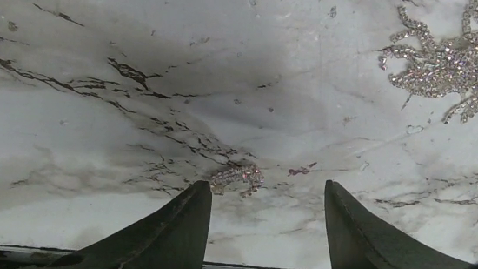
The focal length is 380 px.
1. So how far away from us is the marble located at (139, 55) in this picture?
about 13.0 centimetres
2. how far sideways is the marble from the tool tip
left by 4.3 centimetres
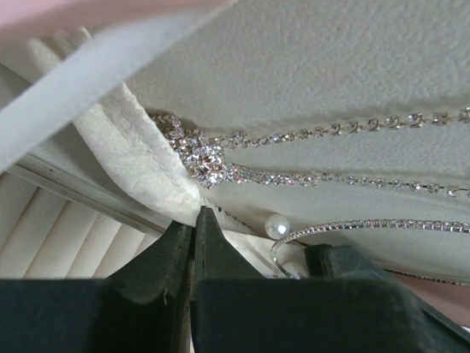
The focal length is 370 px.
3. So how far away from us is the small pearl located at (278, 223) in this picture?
about 16.6 centimetres
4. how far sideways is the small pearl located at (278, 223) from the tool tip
right by 3.6 centimetres
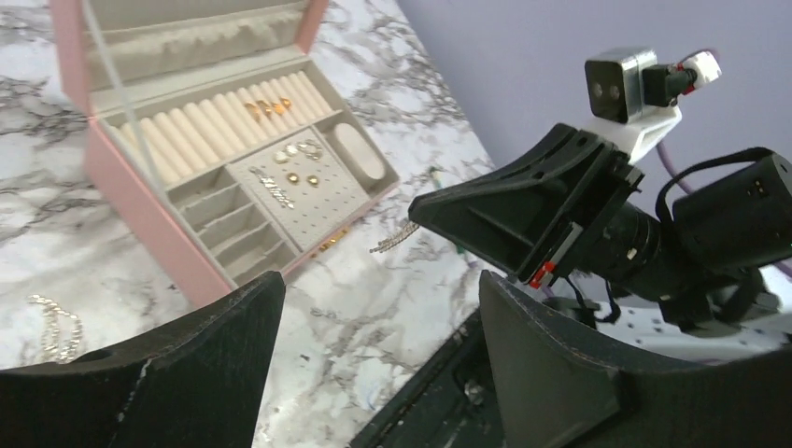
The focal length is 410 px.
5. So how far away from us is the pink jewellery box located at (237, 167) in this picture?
about 34.3 centimetres
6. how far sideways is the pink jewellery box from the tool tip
left by 12.9 centimetres
